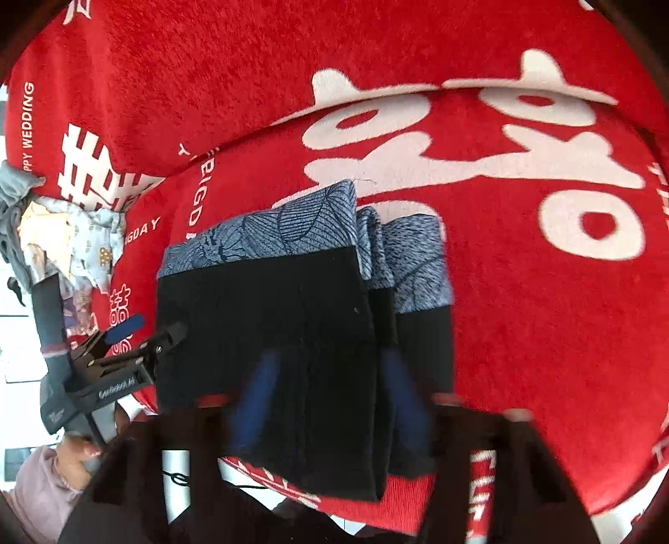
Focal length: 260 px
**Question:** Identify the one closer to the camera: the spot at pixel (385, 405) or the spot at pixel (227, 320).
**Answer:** The spot at pixel (385, 405).

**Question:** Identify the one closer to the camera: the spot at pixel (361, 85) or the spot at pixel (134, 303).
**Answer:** The spot at pixel (361, 85).

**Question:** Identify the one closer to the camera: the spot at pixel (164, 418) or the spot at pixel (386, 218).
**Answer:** The spot at pixel (164, 418).

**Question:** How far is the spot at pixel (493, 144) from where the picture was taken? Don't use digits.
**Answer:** Sixteen centimetres.

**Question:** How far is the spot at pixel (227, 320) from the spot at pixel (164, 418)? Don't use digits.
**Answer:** Eleven centimetres.

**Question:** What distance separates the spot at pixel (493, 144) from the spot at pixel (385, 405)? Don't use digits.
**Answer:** Twenty-two centimetres.

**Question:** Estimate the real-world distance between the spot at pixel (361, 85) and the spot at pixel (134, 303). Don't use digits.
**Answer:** Fifty-seven centimetres.

